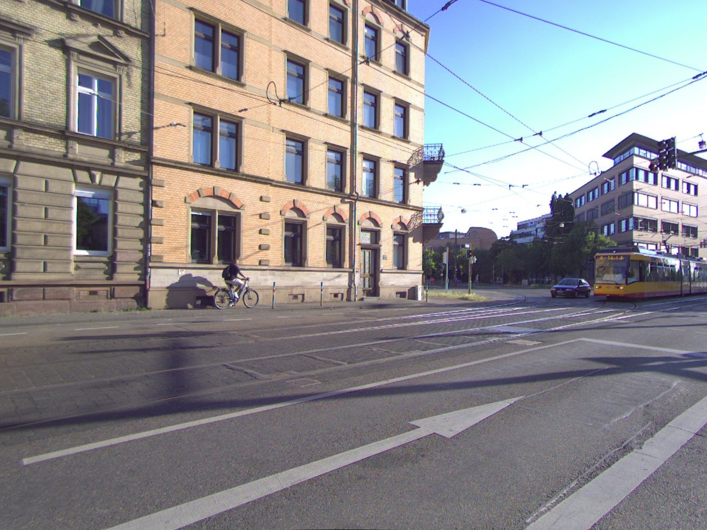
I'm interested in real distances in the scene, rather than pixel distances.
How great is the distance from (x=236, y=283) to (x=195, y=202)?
325 cm

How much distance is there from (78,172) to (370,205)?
1302 centimetres

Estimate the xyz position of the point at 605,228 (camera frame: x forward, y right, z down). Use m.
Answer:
(73.50, 42.07, -5.86)

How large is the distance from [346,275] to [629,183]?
6035cm

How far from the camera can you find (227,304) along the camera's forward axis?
16.0 meters

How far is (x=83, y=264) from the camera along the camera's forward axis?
44.5 feet

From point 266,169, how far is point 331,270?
5.44 metres

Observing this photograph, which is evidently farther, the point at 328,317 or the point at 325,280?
the point at 325,280

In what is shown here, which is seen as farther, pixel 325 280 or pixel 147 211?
pixel 325 280

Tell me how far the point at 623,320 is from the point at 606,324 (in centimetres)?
164

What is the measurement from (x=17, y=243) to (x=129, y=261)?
3046 millimetres

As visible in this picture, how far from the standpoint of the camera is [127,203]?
14.4m

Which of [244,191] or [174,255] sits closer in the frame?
[174,255]

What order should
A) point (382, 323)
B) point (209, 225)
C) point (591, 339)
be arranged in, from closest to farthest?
point (591, 339)
point (382, 323)
point (209, 225)

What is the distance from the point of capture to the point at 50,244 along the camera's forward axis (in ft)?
42.3

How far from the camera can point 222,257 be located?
16897mm

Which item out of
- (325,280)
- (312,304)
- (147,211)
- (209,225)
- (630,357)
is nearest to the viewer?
(630,357)

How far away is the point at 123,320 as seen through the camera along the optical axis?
1208 cm

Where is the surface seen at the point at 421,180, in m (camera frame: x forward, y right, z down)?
(25.53, 3.93, -4.73)

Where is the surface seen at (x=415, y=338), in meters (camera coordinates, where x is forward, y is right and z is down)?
(9.53, 1.35, 1.54)

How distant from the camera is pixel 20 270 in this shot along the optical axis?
12.4 metres

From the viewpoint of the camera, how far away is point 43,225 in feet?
41.8

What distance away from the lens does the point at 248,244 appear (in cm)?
1741
